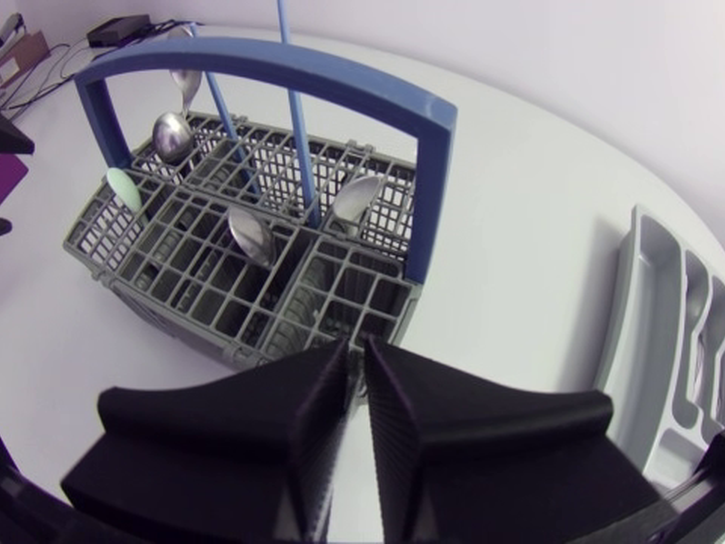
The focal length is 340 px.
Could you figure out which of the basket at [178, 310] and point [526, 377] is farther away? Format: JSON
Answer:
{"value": "point [526, 377]"}
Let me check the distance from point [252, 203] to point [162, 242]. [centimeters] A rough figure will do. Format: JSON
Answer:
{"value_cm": 6}
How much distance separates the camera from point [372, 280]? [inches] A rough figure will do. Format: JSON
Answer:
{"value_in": 6}
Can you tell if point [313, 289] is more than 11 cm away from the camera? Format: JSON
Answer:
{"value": true}
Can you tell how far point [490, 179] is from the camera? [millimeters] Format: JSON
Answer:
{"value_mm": 383}
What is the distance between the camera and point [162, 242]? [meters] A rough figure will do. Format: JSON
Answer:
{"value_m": 0.17}
